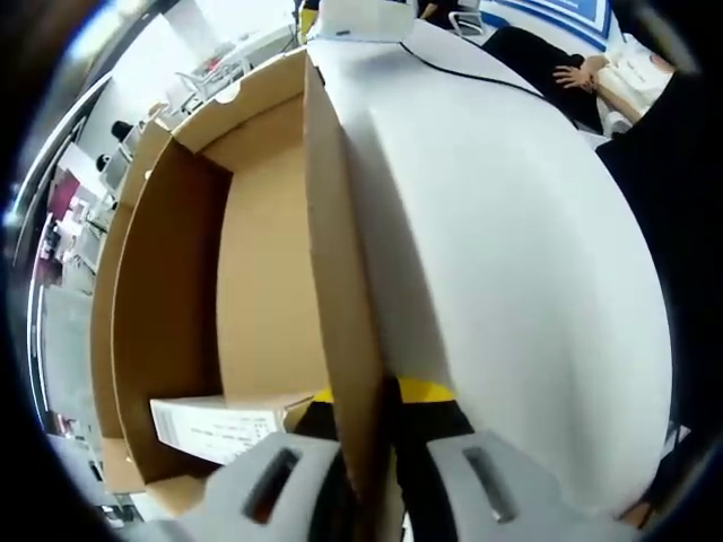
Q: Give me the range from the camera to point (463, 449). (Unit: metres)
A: Its depth is about 0.052 metres.
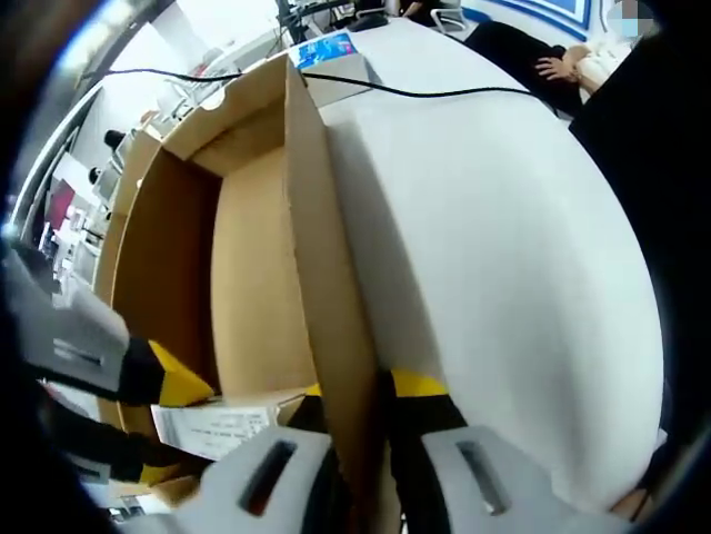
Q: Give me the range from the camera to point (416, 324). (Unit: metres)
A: Its depth is about 0.131 metres.
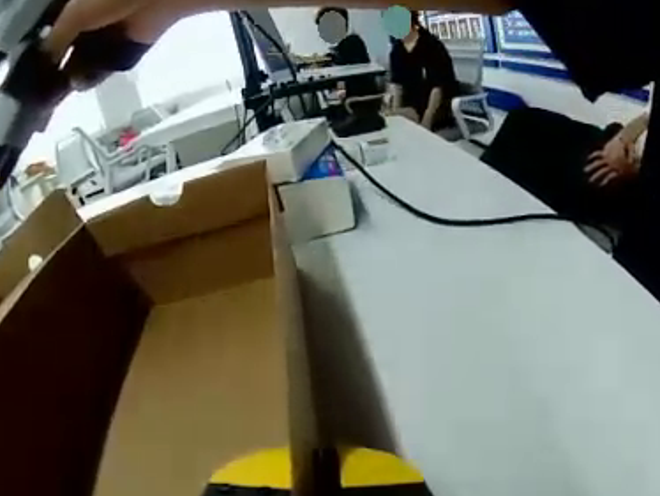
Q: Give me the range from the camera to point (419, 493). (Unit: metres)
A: Its depth is about 0.077 metres.
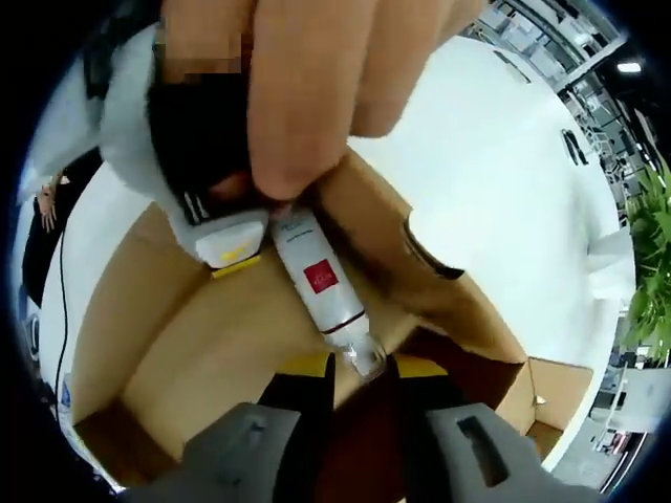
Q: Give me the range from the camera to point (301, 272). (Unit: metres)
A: Its depth is about 0.122 metres.
